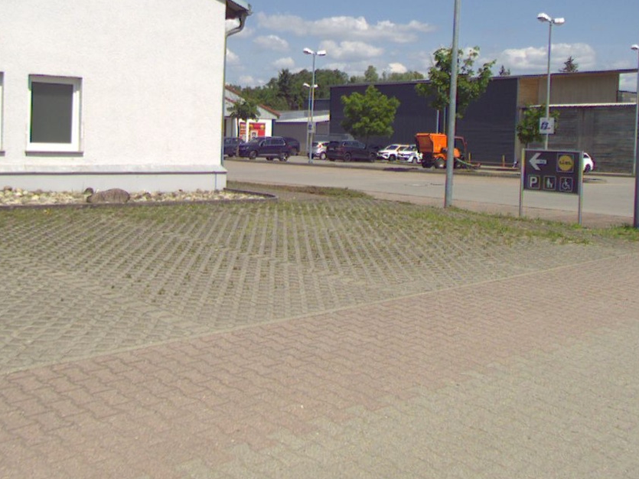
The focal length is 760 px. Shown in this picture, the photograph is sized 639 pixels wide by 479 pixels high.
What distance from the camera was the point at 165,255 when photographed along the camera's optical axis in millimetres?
7974

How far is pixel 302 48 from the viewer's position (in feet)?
139

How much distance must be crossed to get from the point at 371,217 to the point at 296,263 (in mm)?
4155

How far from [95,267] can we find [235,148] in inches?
1743

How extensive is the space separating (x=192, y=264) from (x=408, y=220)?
5.13 m

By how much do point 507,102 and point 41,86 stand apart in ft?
188

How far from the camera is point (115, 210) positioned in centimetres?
1107

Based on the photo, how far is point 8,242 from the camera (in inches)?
315

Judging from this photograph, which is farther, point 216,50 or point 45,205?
point 216,50

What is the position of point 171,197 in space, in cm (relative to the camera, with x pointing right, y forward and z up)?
(-273, 1374, 74)

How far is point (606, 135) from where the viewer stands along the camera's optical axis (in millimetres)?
60359

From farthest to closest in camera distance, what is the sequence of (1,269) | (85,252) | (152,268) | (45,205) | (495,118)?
(495,118) → (45,205) → (85,252) → (152,268) → (1,269)

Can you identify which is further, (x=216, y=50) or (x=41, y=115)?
(x=216, y=50)

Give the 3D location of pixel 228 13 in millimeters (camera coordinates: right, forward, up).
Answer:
(-1961, 15881, 4668)

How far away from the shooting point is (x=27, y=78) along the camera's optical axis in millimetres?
12976

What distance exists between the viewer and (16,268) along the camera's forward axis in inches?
270

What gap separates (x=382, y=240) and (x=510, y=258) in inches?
61.5

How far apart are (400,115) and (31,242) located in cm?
6954

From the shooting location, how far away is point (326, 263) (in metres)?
8.12

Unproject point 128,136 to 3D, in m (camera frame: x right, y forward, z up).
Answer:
(-3.72, 14.32, 1.90)

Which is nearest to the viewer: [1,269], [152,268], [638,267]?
[1,269]

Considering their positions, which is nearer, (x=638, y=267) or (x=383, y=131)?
(x=638, y=267)

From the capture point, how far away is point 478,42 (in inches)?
1375
